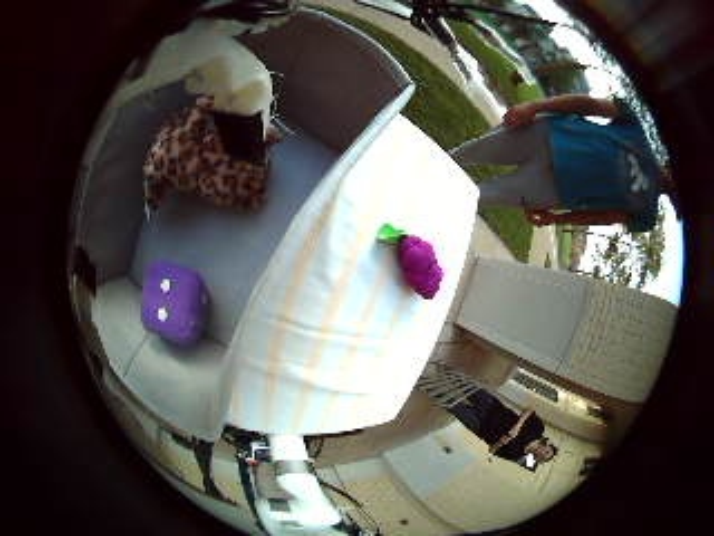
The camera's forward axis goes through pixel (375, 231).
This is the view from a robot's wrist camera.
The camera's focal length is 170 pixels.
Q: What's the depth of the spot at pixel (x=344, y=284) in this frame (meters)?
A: 0.249
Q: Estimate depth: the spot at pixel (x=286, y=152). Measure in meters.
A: 0.181
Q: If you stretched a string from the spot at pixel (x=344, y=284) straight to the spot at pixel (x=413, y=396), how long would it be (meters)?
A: 2.147
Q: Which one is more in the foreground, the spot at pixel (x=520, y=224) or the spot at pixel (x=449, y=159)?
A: spot at pixel (x=449, y=159)
